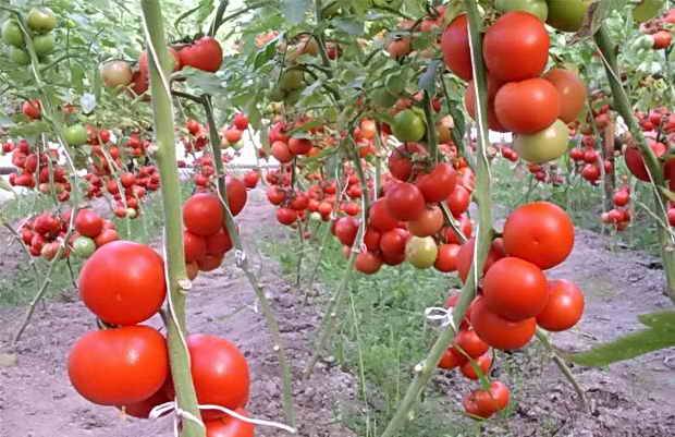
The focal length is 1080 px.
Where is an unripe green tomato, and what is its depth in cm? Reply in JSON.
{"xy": [543, 144], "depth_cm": 114.2}
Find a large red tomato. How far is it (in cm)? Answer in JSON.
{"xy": [119, 365], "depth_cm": 94.9}
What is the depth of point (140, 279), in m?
0.963
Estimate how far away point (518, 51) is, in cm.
108.4
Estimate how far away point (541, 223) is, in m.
1.093
